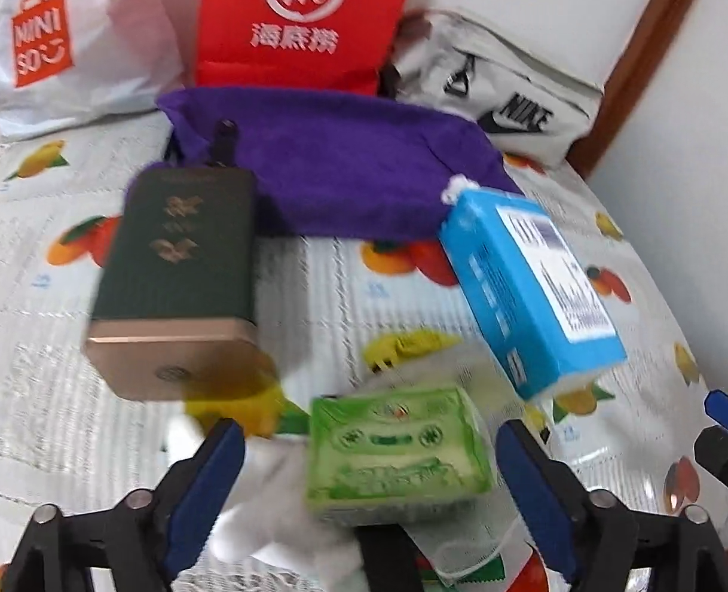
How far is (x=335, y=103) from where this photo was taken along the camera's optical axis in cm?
38.1

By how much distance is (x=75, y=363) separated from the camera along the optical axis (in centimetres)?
16.2

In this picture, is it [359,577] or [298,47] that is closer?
[359,577]

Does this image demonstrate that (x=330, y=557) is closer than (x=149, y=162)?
Yes

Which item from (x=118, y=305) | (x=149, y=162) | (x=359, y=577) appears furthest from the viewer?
(x=149, y=162)

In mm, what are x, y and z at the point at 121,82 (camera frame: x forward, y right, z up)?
(278, -257, 233)

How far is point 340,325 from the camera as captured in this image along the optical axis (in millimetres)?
230

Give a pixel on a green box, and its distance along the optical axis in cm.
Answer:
(401, 457), 13.3 cm

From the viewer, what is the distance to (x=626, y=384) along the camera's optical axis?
0.271 m

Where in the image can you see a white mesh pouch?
(467,544)

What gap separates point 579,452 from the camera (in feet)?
0.696

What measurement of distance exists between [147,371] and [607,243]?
53.3 centimetres

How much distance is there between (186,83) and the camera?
36.5 centimetres

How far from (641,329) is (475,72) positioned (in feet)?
1.229

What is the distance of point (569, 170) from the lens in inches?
22.64

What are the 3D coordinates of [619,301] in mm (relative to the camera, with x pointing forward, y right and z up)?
(346, 290, -1)

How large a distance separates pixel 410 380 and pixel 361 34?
0.386 meters

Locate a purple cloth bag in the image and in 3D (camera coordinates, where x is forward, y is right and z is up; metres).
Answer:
(341, 167), at (0.333, -0.021, 0.122)

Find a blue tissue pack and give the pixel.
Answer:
(532, 287)

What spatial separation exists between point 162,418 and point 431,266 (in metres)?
0.217

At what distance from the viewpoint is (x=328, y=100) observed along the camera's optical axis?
14.82 inches
